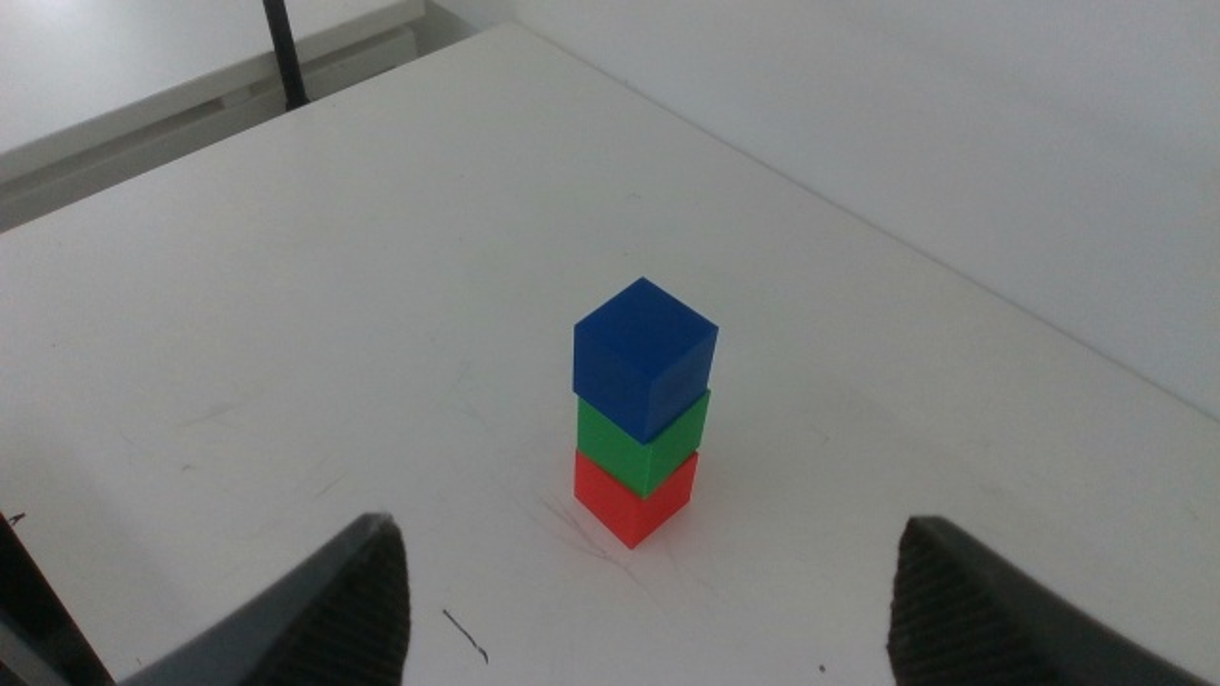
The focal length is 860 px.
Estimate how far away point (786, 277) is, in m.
0.66
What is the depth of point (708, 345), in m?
0.41
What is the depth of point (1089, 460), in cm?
56.3
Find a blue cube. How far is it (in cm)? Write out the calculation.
Position in the image: (645, 340)
Endpoints: (600, 410), (681, 304)
Apparent size = sqrt((681 - 600)^2 + (410 - 304)^2) = 133 px
Physical size: about 6.7 cm
Distance from the camera = focal length * physical size / apparent size = 860 * 6.7 / 133 = 43.3 cm
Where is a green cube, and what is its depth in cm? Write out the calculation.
Position in the image: (641, 464)
Endpoints: (580, 451), (698, 442)
Apparent size = sqrt((698 - 580)^2 + (451 - 442)^2) = 118 px
Physical size: about 6.5 cm
Distance from the camera = focal length * physical size / apparent size = 860 * 6.5 / 118 = 47.4 cm
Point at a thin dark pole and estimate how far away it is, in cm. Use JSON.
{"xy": [290, 63], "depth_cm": 80.1}
